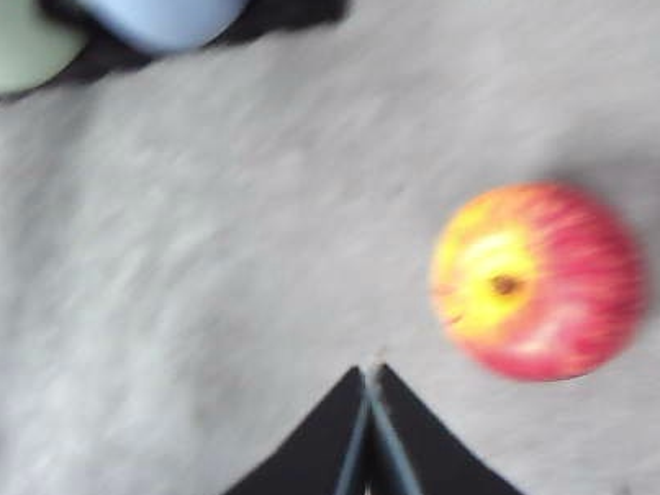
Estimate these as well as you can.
Tell me the distance between the camera and the spot at (95, 312). Answer in centimetres.

Estimated at 49.8 cm.

Please report the distance between the lens and the apple near (539, 281). Answer in centimetres.

The apple near (539, 281) sits about 24.3 cm away.

Let me know the depth of the spot at (595, 172). Answer in centimetres.

30.0 cm.

Any idea how far the apple near (539, 281) is from the spot at (95, 312) (centimetres)?

roughly 34.0 cm

Nearer to camera: the spot at (556, 12), or the spot at (328, 202)?

Going with the spot at (556, 12).

Could you estimate how far the spot at (272, 59) is from the camera (centimetres)?

Its depth is about 42.5 cm.

